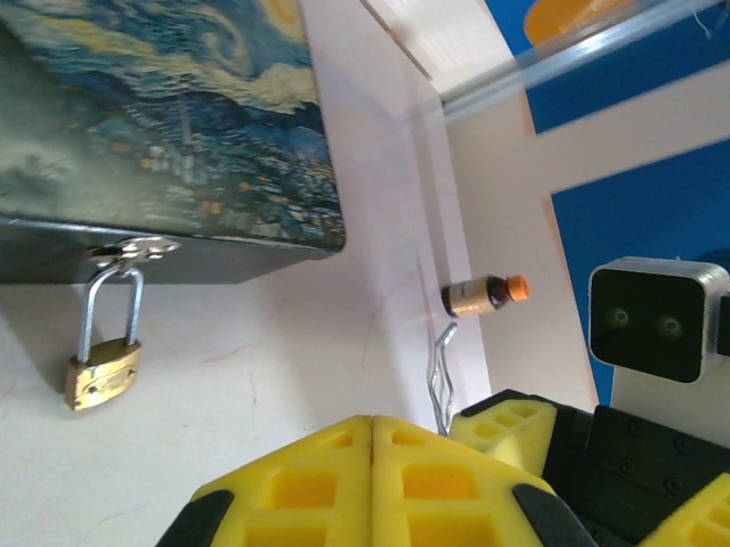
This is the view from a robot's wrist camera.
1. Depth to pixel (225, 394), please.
~27.0 cm
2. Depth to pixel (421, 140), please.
~65.7 cm
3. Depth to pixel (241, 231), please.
~19.7 cm
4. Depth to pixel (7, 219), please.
~12.5 cm
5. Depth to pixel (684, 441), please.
~15.9 cm
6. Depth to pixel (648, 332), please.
~16.8 cm
